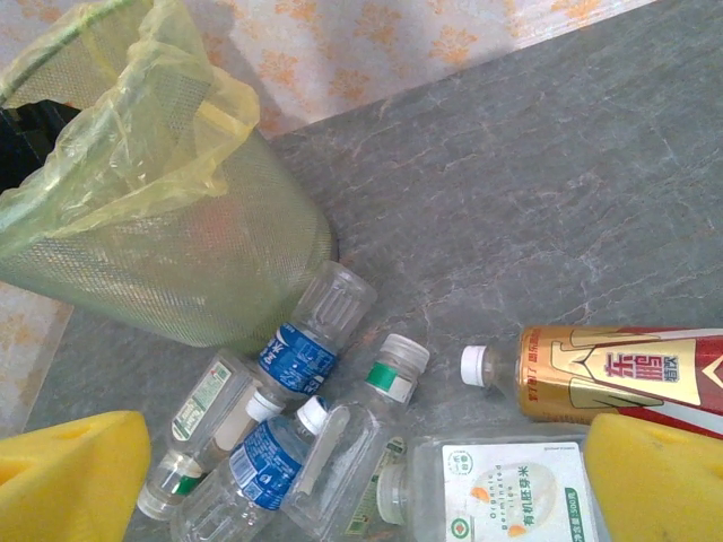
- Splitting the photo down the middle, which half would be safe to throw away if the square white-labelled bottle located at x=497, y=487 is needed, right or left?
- left
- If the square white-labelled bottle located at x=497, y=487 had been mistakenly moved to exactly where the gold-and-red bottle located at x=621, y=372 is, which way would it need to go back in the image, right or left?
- left
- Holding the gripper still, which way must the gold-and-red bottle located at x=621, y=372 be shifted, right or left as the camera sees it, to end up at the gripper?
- left
